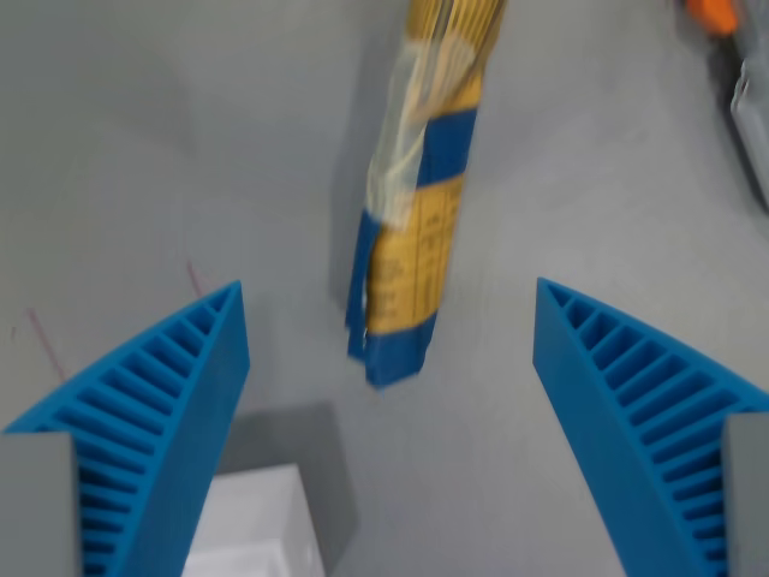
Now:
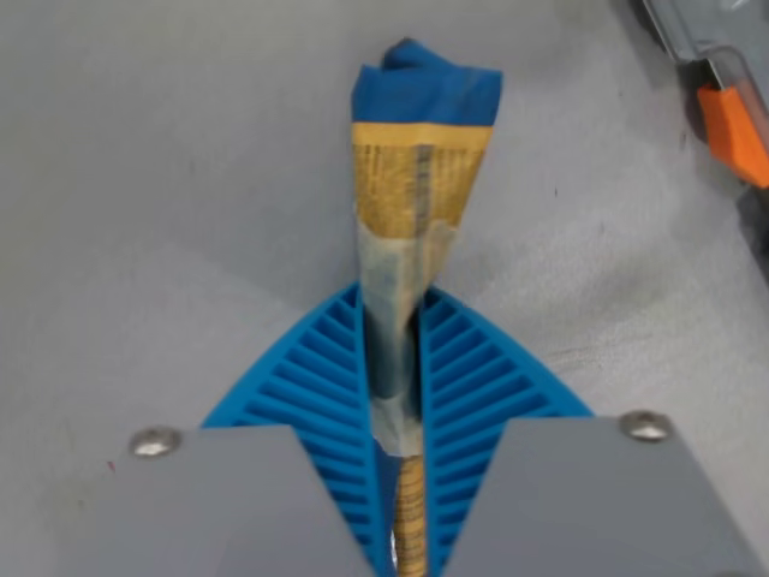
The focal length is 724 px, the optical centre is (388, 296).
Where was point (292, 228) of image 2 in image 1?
[352, 66]
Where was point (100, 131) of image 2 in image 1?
out of view
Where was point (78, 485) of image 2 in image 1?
[161, 282]
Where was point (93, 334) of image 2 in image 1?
[185, 149]
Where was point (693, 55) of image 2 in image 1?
out of view
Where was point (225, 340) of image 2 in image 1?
[290, 161]
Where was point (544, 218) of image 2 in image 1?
[554, 68]
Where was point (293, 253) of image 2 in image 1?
[351, 87]
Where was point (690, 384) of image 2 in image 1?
[661, 220]
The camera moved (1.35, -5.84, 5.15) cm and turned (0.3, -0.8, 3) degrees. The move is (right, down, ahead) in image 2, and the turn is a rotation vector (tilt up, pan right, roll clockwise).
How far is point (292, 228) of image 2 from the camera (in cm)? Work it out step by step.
Same point in image 1: (352, 66)
Lens distortion: small
Corrected for the turn = (352, 66) rotated by (-0.3, 0.8, -3) degrees = (350, 72)
Parallax in y = 72 - 228 = -156 px
Pixels from centre = 72 - 296 = -224 px
Depth = (focal length × move down - pixels from centre × move ahead) / parallax = (724 × (-5.84) - (-224) × 5.15) / (-156) = (-4228.16 - (-1153.6)) / (-156) = -3074.56 / (-156) = 19.7 cm
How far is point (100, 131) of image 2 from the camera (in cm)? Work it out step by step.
Same point in image 1: out of view, so can't triangulate
Depth ≈ 18.7 cm
